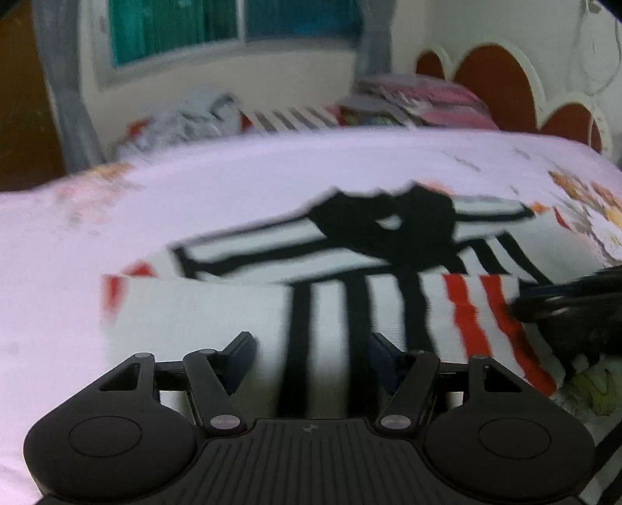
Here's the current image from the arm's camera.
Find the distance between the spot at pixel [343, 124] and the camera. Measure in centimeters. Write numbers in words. one hundred thirty-three centimetres
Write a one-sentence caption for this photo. A black gripper faces a striped black, white and red garment laid out on a bed.
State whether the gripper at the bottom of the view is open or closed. Open
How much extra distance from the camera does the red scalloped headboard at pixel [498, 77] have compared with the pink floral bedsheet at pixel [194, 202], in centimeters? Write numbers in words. seventy-two centimetres
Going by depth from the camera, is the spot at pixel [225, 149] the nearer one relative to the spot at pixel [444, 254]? no
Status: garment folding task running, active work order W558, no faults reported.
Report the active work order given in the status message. W558
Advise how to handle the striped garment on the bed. Pinch the fabric gently by an edge and move it slowly so it doesn't snag or bunch up.
